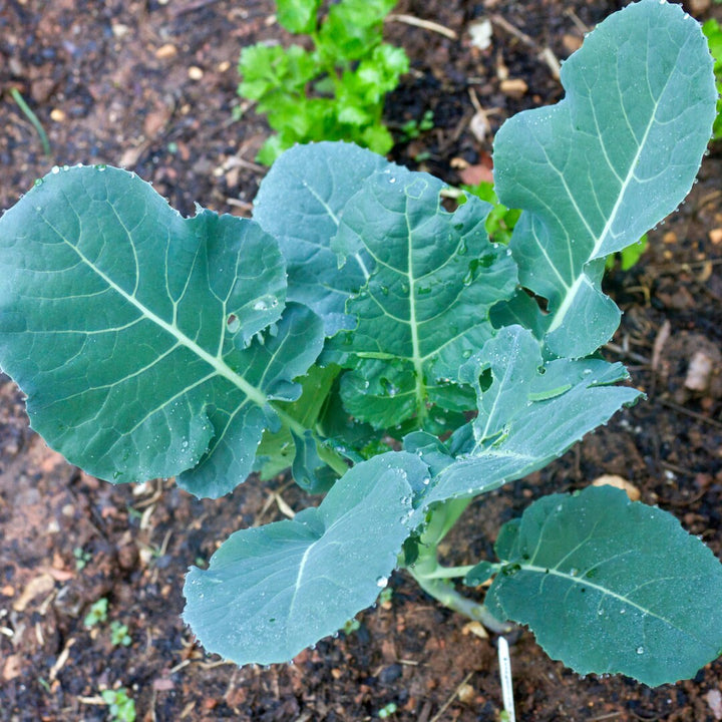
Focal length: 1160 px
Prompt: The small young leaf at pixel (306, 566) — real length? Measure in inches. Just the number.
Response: 4.2

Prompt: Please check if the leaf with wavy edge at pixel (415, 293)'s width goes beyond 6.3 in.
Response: No.

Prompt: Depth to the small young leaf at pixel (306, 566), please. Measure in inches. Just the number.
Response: 17.6

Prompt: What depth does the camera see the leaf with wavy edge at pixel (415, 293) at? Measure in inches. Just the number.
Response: 20.2

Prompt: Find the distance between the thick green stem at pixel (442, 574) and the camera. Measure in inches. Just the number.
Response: 22.3

